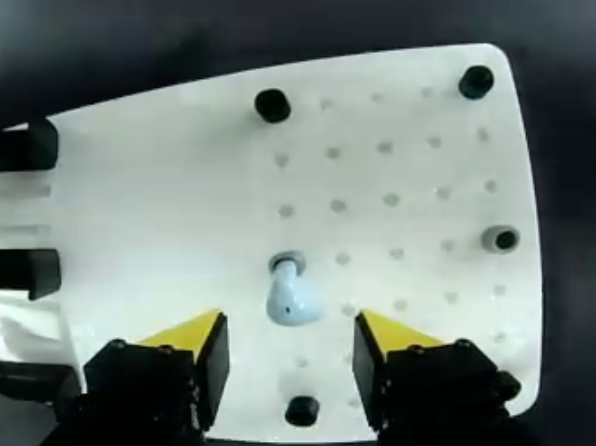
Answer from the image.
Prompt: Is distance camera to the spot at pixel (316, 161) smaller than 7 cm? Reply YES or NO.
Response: NO

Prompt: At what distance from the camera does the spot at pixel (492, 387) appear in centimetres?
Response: About 7.2 cm

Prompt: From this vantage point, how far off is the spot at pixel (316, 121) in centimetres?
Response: About 14.4 cm

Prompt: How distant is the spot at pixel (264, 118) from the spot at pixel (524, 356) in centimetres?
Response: About 14.3 cm

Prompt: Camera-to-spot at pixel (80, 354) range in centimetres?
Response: About 16.2 cm

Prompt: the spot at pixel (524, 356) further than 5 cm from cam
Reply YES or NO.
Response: YES

